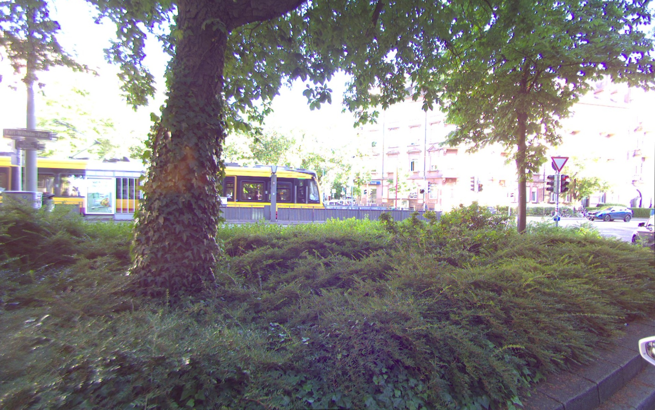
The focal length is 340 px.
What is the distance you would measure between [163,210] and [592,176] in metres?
51.9

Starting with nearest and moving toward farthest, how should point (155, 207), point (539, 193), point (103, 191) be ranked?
1. point (155, 207)
2. point (103, 191)
3. point (539, 193)

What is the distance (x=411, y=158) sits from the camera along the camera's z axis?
159ft

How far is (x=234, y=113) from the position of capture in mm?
4108

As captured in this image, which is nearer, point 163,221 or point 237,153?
point 163,221

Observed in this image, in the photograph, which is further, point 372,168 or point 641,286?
point 372,168

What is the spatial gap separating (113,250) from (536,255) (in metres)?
5.97

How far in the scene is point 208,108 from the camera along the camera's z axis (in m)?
3.51

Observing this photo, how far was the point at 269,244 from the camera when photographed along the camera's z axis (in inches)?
222

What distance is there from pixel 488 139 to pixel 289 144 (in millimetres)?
27614

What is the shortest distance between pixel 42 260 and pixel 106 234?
120 centimetres

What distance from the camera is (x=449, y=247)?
17.1ft

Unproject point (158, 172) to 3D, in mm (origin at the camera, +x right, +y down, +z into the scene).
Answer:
(-1677, -332, 3285)

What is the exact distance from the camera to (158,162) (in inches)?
130

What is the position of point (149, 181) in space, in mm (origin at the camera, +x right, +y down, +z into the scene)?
(-1749, -241, 3258)

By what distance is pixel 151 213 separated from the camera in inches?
126

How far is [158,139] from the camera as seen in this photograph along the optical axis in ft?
10.9

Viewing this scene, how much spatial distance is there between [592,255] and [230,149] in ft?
137

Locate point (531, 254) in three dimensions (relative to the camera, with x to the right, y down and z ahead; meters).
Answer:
(3.22, 0.73, 5.38)

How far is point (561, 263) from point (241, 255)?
165 inches

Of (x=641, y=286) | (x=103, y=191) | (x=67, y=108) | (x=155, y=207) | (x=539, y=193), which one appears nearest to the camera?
(x=155, y=207)

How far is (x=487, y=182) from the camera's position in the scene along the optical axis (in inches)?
1796

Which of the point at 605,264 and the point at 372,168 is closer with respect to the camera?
the point at 605,264
